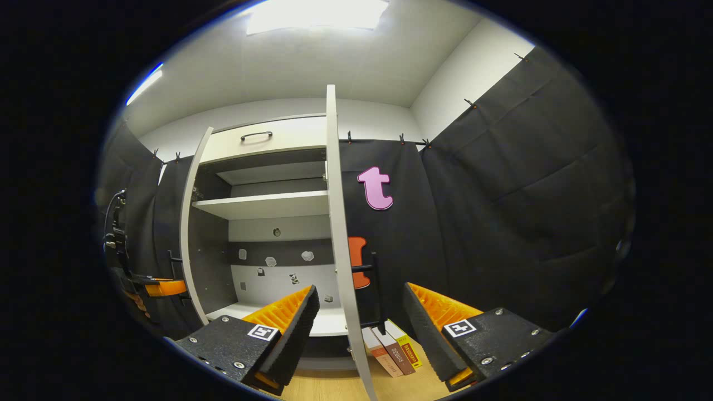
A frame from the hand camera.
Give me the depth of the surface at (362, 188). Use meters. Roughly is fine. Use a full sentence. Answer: From the viewpoint of this photo, the surface at (362, 188) is 1.08 meters away.
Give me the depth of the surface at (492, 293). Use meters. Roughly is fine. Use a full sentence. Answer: From the viewpoint of this photo, the surface at (492, 293) is 0.56 meters away.
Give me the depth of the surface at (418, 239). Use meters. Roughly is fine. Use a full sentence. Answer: From the viewpoint of this photo, the surface at (418, 239) is 1.00 meters away.
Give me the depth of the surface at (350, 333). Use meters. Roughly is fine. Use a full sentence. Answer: From the viewpoint of this photo, the surface at (350, 333) is 0.16 meters away.
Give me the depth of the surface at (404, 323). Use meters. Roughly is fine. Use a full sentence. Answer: From the viewpoint of this photo, the surface at (404, 323) is 0.80 meters away.
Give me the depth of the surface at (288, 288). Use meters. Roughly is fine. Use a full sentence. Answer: From the viewpoint of this photo, the surface at (288, 288) is 0.66 meters away.
